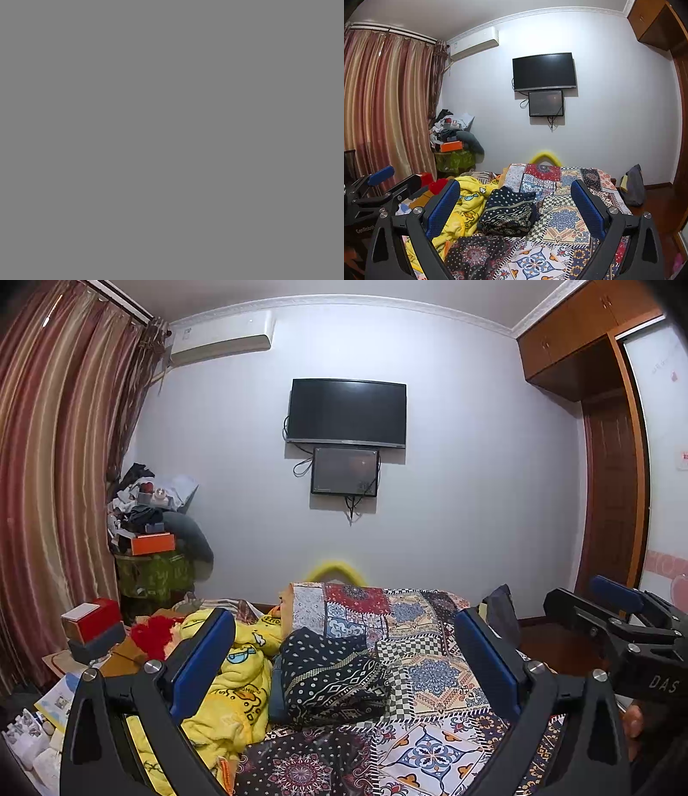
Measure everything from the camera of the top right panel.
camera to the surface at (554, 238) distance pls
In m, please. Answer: approximately 0.4 meters
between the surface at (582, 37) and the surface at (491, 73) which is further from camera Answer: the surface at (491, 73)
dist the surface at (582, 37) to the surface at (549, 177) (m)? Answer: approximately 1.7 meters
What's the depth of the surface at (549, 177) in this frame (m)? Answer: approximately 0.9 meters
